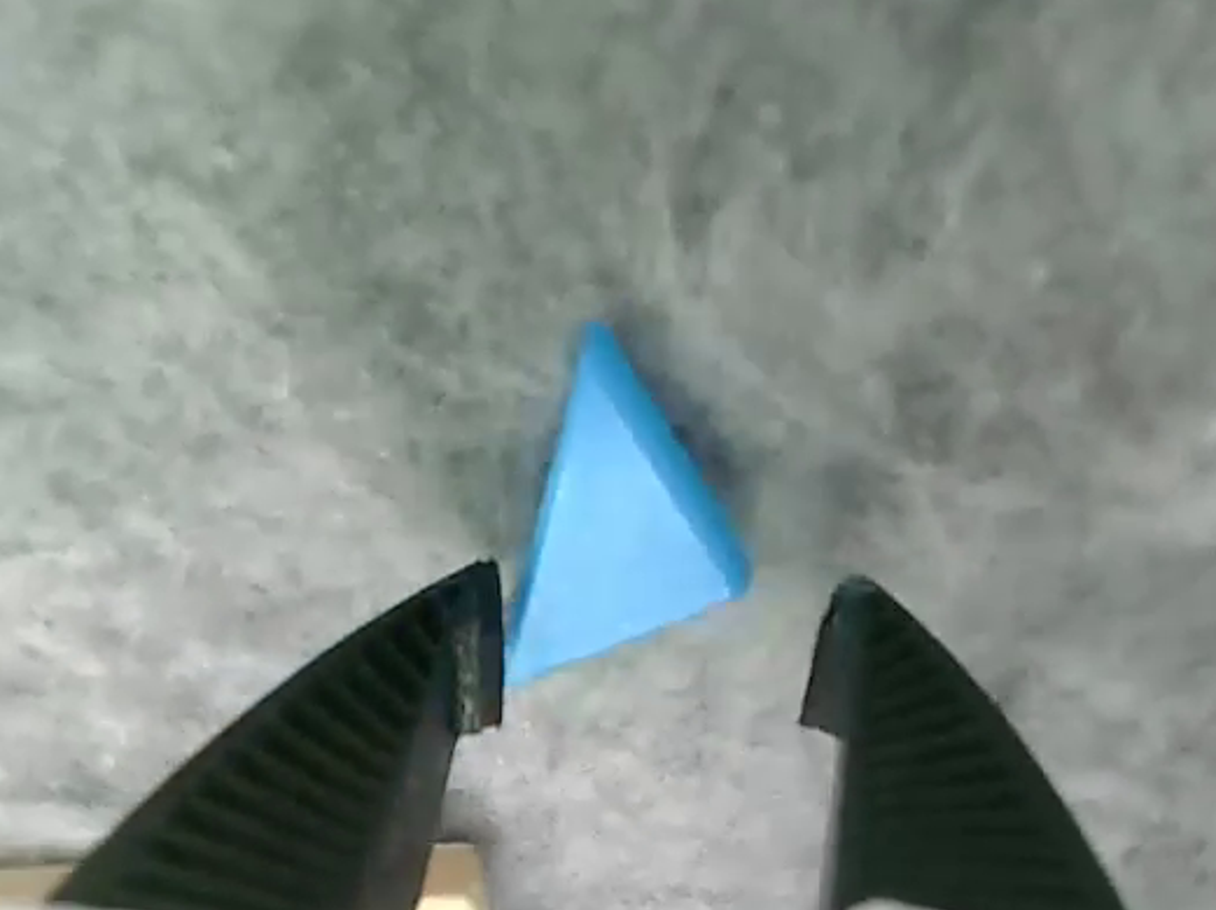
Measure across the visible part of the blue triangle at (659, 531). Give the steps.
Actual size ≈ 2.4 cm
Opposite edges: (541, 500), (744, 553)
Apparent size = sqrt((744 - 541)^2 + (553 - 500)^2) = 210 px
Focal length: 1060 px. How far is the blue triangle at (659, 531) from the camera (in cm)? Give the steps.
Depth = focal length * actual size / apparent size = 1060 * 2.4 / 210 = 12.1 cm
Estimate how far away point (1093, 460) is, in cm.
11.7
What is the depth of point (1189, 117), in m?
0.098
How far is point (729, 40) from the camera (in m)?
0.095
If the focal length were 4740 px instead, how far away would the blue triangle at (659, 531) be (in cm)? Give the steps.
Depth = focal length * actual size / apparent size = 4740 * 2.4 / 210 = 54.2 cm
